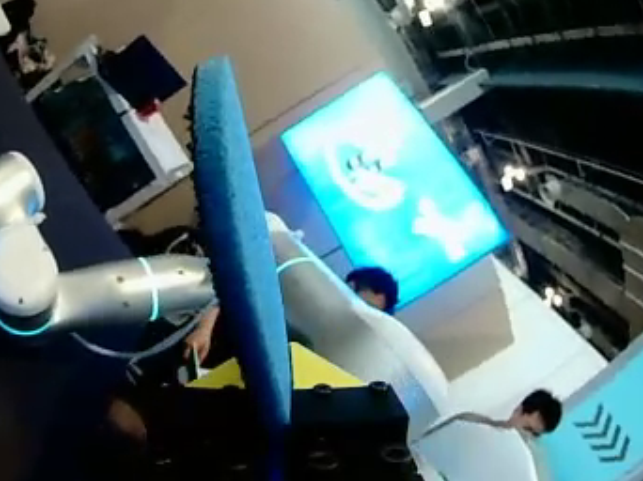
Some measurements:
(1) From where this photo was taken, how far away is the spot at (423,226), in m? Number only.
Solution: 1.66
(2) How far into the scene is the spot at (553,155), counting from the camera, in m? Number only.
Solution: 5.13
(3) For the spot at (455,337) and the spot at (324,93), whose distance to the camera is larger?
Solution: spot at (455,337)
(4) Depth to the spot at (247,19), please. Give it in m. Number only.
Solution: 1.99
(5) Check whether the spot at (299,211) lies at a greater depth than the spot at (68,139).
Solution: Yes.
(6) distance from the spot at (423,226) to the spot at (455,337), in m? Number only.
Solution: 1.15
